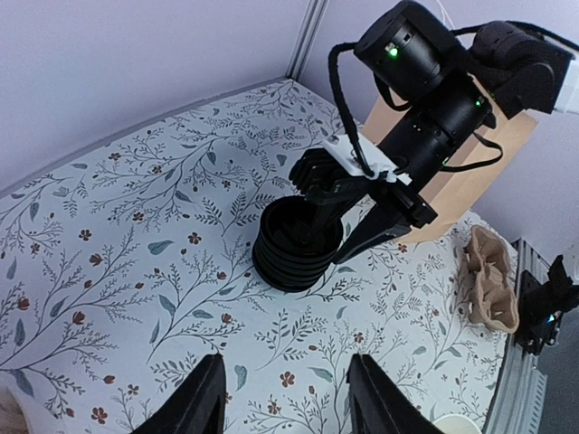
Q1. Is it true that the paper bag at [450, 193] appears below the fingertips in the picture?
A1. No.

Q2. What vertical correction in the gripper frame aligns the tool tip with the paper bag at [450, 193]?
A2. Down: 58 millimetres.

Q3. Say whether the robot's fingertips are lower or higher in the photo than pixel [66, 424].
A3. Higher.

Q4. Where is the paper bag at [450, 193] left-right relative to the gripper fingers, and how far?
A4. Right: 230 millimetres.

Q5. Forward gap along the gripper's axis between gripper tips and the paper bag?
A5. Approximately 306 millimetres.

